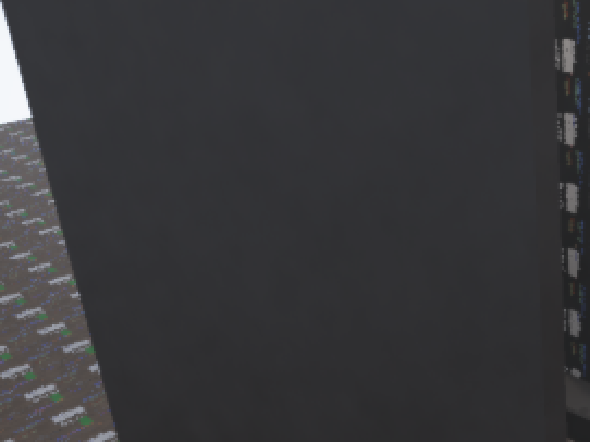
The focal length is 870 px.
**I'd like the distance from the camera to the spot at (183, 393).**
915mm

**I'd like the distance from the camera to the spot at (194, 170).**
736mm

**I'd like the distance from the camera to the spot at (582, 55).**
578mm

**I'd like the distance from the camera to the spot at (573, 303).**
660mm

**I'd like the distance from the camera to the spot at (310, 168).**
599mm

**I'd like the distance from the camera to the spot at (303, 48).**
561mm

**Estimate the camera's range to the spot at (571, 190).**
625mm

